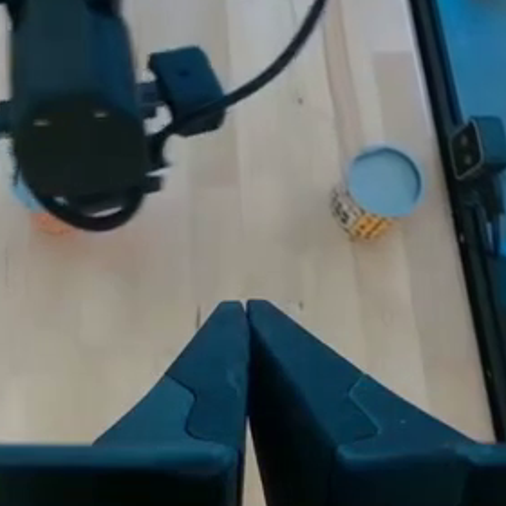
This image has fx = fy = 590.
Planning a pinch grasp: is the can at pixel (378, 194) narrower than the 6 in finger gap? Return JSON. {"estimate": true}
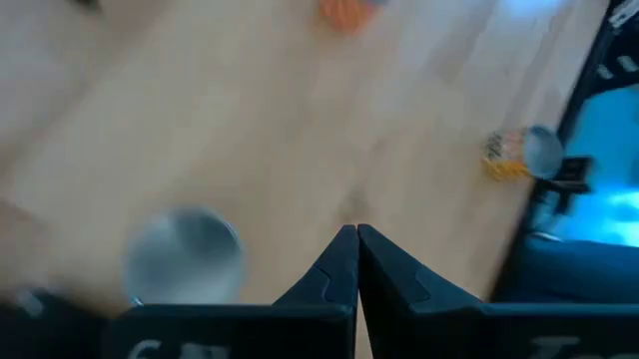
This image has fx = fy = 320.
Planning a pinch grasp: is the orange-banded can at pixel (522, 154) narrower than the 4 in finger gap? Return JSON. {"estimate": true}
